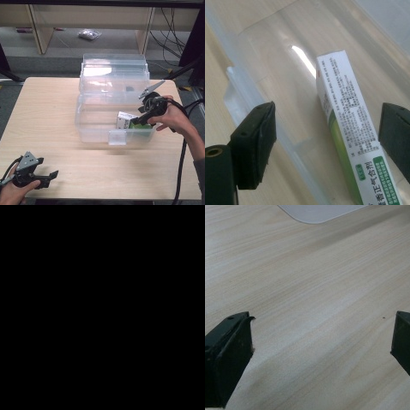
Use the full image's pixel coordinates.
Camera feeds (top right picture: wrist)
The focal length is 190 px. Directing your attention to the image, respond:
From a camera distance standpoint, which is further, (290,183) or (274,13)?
(274,13)

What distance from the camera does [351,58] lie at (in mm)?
270

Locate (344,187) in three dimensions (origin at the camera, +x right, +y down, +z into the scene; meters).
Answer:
(0.045, 0.103, 0.223)

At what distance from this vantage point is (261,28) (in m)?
0.291

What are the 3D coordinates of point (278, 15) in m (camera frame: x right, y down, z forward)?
(-0.047, -0.139, 0.297)

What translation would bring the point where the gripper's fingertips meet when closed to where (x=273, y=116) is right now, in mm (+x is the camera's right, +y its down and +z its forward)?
(-28, -1, -19)

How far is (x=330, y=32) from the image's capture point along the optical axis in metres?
0.283

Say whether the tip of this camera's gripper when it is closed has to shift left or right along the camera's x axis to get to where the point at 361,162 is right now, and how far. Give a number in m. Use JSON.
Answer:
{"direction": "right", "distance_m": 0.030}

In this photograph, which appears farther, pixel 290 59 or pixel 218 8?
pixel 218 8

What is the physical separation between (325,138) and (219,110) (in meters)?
0.149

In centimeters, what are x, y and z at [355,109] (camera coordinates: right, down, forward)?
(3.9, 0.5, 15.1)

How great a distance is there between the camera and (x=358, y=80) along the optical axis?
261 millimetres

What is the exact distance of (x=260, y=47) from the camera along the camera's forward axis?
281 mm

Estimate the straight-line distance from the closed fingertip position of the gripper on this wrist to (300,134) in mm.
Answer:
135

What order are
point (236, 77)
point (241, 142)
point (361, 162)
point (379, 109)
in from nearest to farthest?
point (241, 142), point (361, 162), point (236, 77), point (379, 109)

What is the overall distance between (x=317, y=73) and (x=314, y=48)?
107 millimetres

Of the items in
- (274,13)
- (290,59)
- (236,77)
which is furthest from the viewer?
(274,13)

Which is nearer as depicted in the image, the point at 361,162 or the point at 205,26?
the point at 361,162

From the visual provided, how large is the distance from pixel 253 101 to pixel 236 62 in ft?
0.481

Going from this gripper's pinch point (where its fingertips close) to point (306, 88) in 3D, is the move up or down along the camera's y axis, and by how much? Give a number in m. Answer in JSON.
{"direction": "up", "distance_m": 0.028}

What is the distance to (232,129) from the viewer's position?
24.7cm

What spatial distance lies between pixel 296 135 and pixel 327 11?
200mm

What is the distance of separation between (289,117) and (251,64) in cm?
9.9

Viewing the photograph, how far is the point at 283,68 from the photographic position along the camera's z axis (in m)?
0.270

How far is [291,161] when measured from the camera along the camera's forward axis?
23.3 cm

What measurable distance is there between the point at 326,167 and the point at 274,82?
13.5cm

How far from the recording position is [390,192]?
13.3cm
